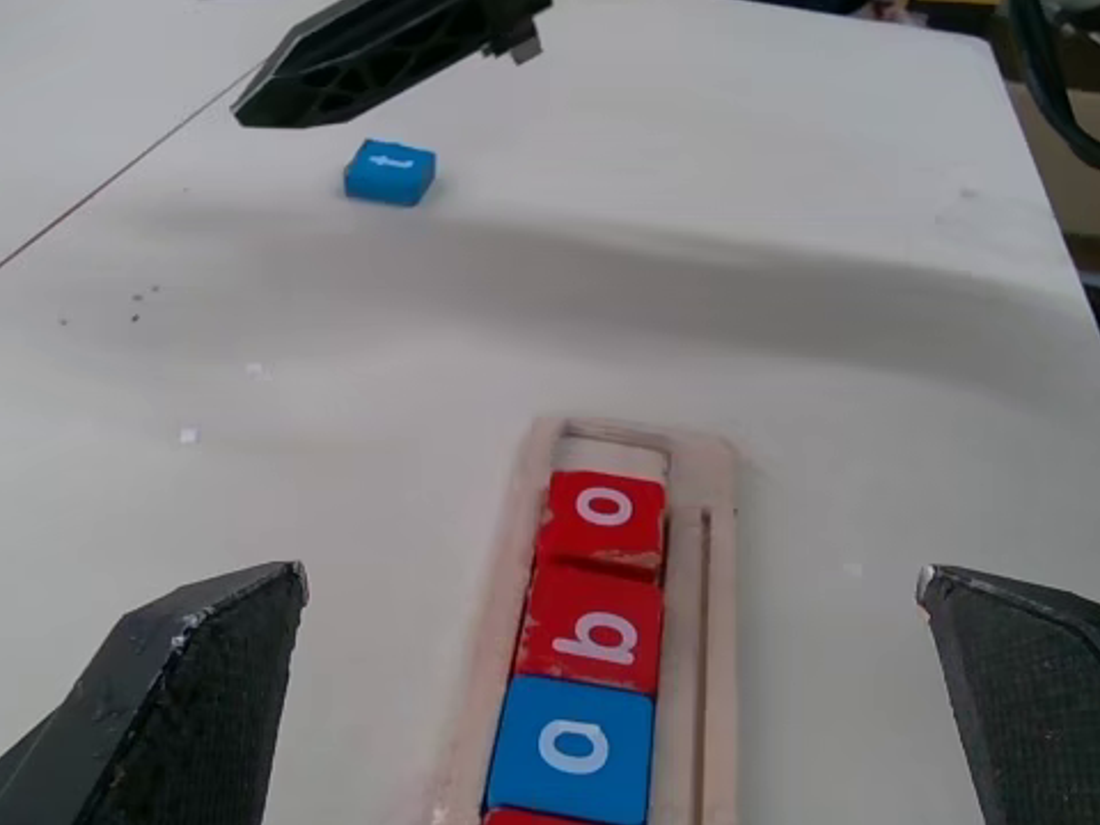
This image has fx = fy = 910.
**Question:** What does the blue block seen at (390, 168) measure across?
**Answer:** approx. 33 mm

